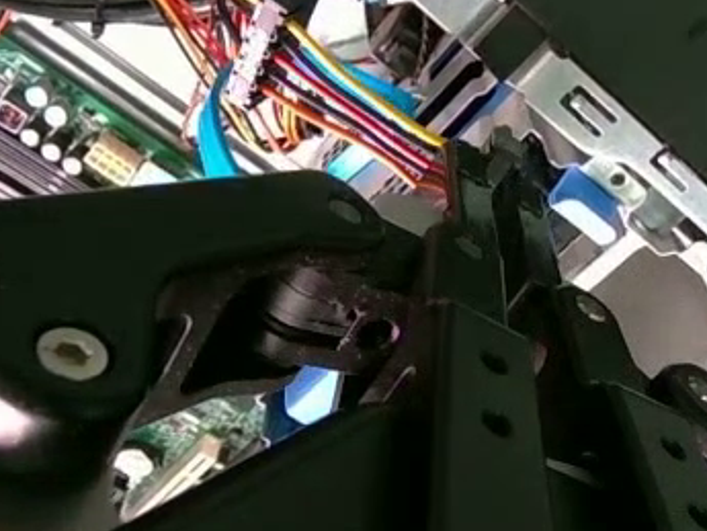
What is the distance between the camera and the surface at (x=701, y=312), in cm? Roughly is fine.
23
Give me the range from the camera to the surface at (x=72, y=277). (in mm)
80
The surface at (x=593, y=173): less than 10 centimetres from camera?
no
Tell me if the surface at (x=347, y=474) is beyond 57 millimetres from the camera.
yes
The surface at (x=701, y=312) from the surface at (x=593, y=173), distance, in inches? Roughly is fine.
3
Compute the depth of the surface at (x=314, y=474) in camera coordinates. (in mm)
77
